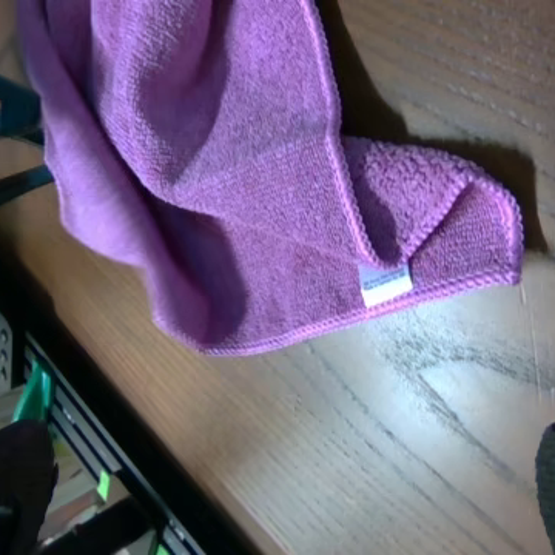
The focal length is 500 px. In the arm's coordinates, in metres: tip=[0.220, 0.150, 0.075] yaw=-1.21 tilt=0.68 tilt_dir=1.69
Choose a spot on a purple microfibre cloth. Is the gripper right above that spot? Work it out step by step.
Purple microfibre cloth: pixel (221, 191)
Spot straight below the gripper: (458, 324)
Offset right in the picture ≈ -0.083 m
Offset up in the picture ≈ 0.039 m
Picture right, in the arm's axes = (cos(yaw), sin(yaw)) = (cos(-1.21), sin(-1.21)) = (0.353, -0.936)
Picture up, in the arm's axes = (-sin(yaw), cos(yaw)) = (0.936, 0.353)
Move = offset right × picture right + offset up × picture up = -0.083 × (0.353, -0.936) + 0.039 × (0.936, 0.353) = (0.007, 0.091) m
Goal = tip + move = (0.220, 0.150) + (0.007, 0.091) = (0.227, 0.241) m
Length of the move = √(0.007² + 0.091²) = 0.091 m
Lined up (within 0.02 m)? 0.091 ≥ 0.02, so no
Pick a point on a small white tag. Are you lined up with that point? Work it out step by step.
Small white tag: pixel (384, 284)
Spot straight below the gripper: (458, 324)
Offset right in the picture ≈ -0.025 m
Offset up in the picture ≈ 0.010 m
Picture right, in the arm's axes = (cos(yaw), sin(yaw)) = (cos(-1.21), sin(-1.21)) = (0.353, -0.936)
Picture up, in the arm's axes = (-sin(yaw), cos(yaw)) = (0.936, 0.353)
Move = offset right × picture right + offset up × picture up = -0.025 × (0.353, -0.936) + 0.010 × (0.936, 0.353) = (0.001, 0.027) m
Goal = tip + move = (0.220, 0.150) + (0.001, 0.027) = (0.221, 0.177) m
Length of the move = √(0.001² + 0.027²) = 0.027 m
Lined up (within 0.02 m)? 0.027 ≥ 0.02, so no
